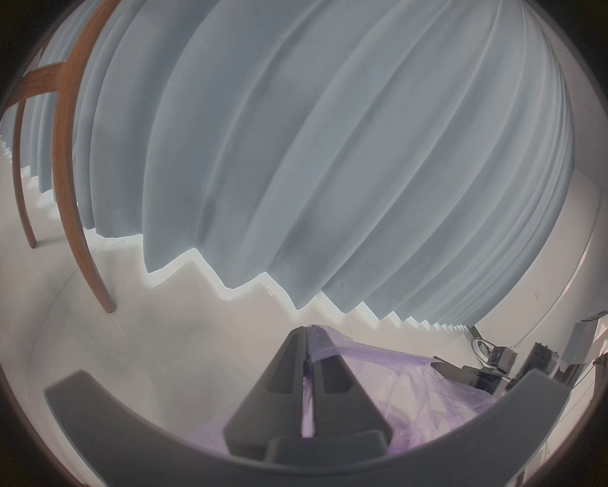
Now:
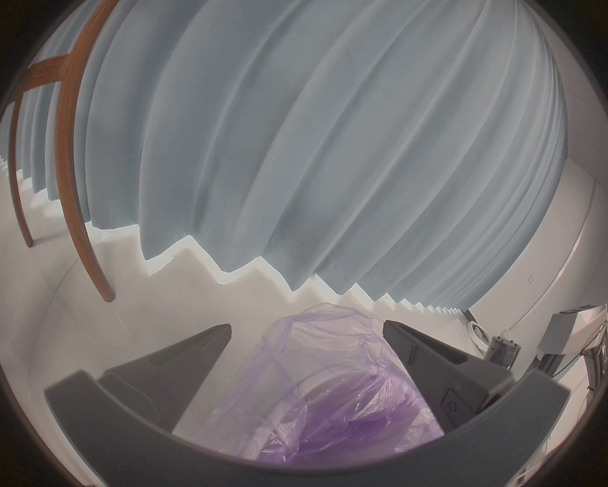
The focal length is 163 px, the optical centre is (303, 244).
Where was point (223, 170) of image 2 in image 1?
[231, 184]
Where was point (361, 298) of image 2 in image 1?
[366, 316]
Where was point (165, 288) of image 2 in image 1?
[167, 301]
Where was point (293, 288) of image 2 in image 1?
[297, 306]
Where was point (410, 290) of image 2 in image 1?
[416, 308]
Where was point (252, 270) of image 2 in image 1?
[257, 286]
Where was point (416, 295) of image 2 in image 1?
[422, 313]
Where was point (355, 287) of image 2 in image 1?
[361, 306]
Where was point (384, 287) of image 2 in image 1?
[390, 306]
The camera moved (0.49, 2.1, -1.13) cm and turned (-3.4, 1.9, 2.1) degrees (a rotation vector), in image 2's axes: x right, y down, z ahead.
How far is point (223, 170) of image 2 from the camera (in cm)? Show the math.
In image 1: (231, 184)
Lens distortion: too large to triangulate
Depth by eye ≈ 30.3 cm
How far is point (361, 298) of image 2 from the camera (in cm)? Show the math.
In image 1: (366, 316)
Lens distortion: too large to triangulate
Depth by eye ≈ 64.0 cm
